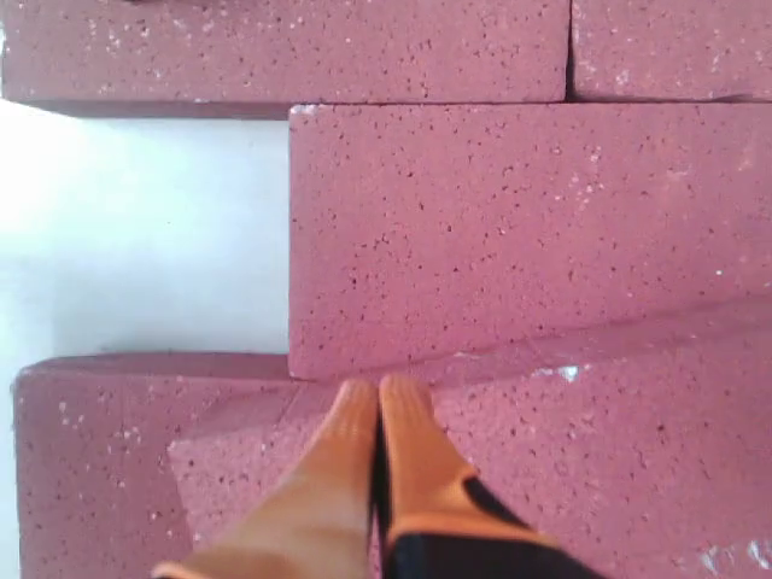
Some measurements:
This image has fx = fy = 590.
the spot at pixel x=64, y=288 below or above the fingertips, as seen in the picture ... above
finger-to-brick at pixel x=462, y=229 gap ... 13.7 centimeters
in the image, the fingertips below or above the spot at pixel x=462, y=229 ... below
